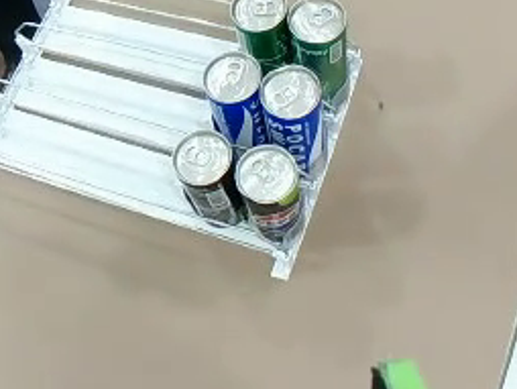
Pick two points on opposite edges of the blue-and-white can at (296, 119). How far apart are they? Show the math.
Actual size ≈ 4.7 cm
Edge pixels: (267, 122), (322, 118)
Size in the image = sqrt((322 - 267)^2 + (122 - 118)^2) = 55 px
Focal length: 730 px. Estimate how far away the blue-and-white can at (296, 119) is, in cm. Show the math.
Depth = focal length * actual size / size in the image = 730 * 4.7 / 55 = 62.4 cm
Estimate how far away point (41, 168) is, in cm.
78.0
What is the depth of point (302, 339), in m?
0.657
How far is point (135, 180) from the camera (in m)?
0.751
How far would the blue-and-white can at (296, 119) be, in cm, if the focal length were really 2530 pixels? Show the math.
Depth = focal length * actual size / size in the image = 2530 * 4.7 / 55 = 216.2 cm
